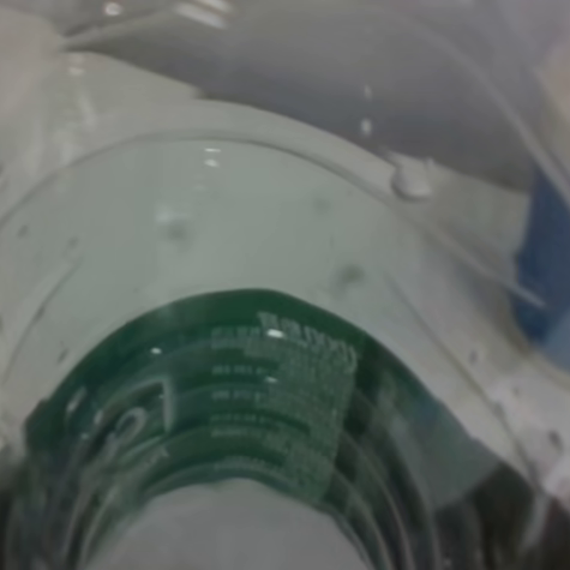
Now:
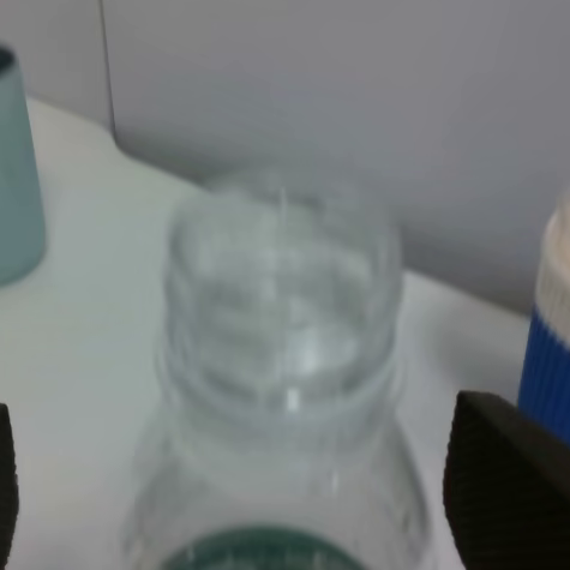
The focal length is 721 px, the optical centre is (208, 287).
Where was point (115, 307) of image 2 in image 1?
[50, 200]
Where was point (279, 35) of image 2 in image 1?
out of view
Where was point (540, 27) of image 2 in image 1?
out of view
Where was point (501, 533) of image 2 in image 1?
on the gripper
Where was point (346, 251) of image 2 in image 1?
[321, 133]
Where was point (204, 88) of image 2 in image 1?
out of view
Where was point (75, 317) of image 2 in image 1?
[1, 212]
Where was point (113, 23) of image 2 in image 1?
out of view
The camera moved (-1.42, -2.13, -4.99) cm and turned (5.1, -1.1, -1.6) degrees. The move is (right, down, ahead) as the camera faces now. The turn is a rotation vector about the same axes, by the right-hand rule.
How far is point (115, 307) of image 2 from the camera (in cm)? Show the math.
Match in image 1: (50, 200)
Lens distortion: small
Corrected for the turn = (50, 200) rotated by (-5.1, 1.1, 1.6) degrees = (67, 261)
Shift in x = 67 - 115 = -48 px
Pixels from centre = 67 - 208 = -141 px
Depth = (focal length * move right - pixels from centre * move ahead) / shift = (721 * (-1.42) - (-141) * (-4.99)) / (-48) = (-1023.82 - 703.59) / (-48) = -1727.41 / (-48) = 36.0 cm
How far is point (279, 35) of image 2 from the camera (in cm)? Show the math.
Match in image 1: out of view, so can't triangulate
Depth ~ 39.0 cm
